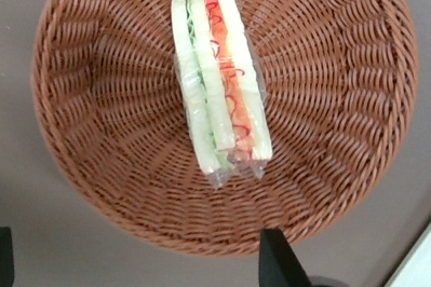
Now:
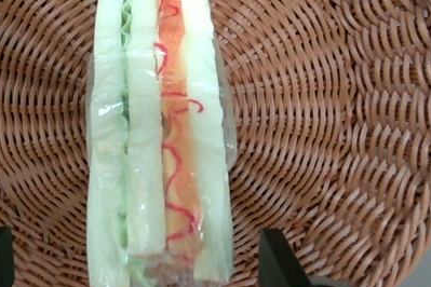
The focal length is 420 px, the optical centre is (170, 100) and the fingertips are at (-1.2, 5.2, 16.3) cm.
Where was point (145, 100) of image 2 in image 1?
[211, 73]
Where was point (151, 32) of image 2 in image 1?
[208, 34]
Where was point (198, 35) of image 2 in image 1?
[235, 31]
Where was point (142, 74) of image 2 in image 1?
[207, 59]
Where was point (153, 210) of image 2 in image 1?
[227, 127]
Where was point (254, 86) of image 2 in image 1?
[275, 56]
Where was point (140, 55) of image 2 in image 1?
[204, 48]
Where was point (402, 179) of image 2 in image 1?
[380, 100]
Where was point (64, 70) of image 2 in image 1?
[152, 64]
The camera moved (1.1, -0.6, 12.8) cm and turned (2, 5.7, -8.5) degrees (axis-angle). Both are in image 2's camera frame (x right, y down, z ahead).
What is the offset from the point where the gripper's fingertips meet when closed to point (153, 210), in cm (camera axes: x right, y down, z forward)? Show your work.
In image 1: (227, 127)
Lens distortion: small
Without the rotation = (227, 127) rotated by (-2, -5.7, 8.5) degrees = (179, 146)
Shift in y = 146 - 210 = -64 px
Pixels from centre = 146 - 100 = 46 px
Depth = (focal length × move down - pixels from centre × move ahead) / shift = (420 × (-0.6) - 46 × 12.8) / (-64) = (-252 - 588.8) / (-64) = -840.8 / (-64) = 13.1 cm
Right of the camera = (x - centre x) × depth / focal length = (153 - 170) × 13.1 / 420 = -0.5 cm
Down from the camera = (y - centre y) × depth / focal length = (210 - 100) × 13.1 / 420 = 3.4 cm
Offset = (right, down, depth) - fingertips = (-0.5, 3.4, 13.1) - (-1.2, 5.2, 16.3) = (0.7, -1.8, -3.2) cm
Would closing now pinch that exact spot? no
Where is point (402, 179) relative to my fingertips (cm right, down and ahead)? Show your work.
In image 1: (380, 100)
Lens distortion: small
Without the rotation = (380, 100) rotated by (-2, -5.7, 8.5) degrees = (327, 141)
Shift in x = 327 - 402 = -75 px
Pixels from centre = 327 - 170 = 157 px
Depth = (focal length × move right - pixels from centre × move ahead) / shift = (420 × 1.1 - 157 × 12.8) / (-75) = (462 - 2009.6) / (-75) = -1547.6 / (-75) = 20.6 cm
Right of the camera = (x - centre x) × depth / focal length = (402 - 170) × 20.6 / 420 = 11.4 cm
Down from the camera = (y - centre y) × depth / focal length = (179 - 100) × 20.6 / 420 = 3.9 cm
Offset = (right, down, depth) - fingertips = (11.4, 3.9, 20.6) - (-1.2, 5.2, 16.3) = (12.6, -1.3, 4.3) cm
Would closing now pinch that exact spot? no
